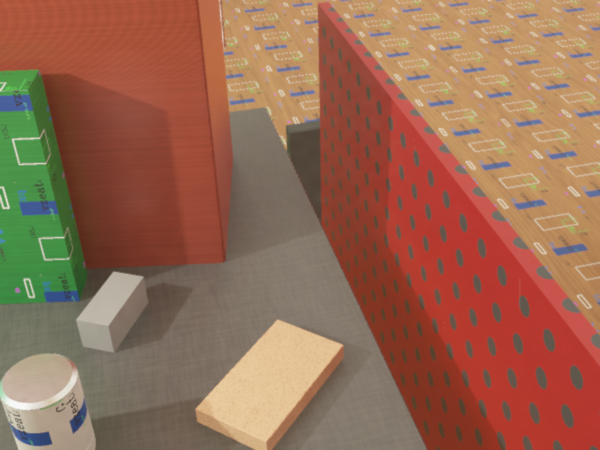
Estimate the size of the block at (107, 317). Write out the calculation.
True span ≈ 10.5 cm
Opposite edges: (87, 347), (136, 276)
Apparent span = sqrt((136 - 87)^2 + (347 - 276)^2) = 86 px
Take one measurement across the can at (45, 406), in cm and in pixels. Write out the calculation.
True span ≈ 7.2 cm
Opposite edges: (7, 417), (83, 397)
Apparent span = sqrt((83 - 7)^2 + (417 - 397)^2) = 79 px
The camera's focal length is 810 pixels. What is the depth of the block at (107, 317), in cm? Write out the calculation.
Depth = focal length * true span / apparent span = 810 * 10.5 / 86 = 98.9 cm
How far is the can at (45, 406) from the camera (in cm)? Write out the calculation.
Depth = focal length * true span / apparent span = 810 * 7.2 / 79 = 73.8 cm
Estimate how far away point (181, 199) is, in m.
1.037
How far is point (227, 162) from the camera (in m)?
1.205
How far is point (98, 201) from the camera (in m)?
1.034
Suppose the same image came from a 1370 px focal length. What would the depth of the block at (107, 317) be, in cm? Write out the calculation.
Depth = focal length * true span / apparent span = 1370 * 10.5 / 86 = 167.3 cm
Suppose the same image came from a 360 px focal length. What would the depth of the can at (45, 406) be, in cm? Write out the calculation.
Depth = focal length * true span / apparent span = 360 * 7.2 / 79 = 32.8 cm
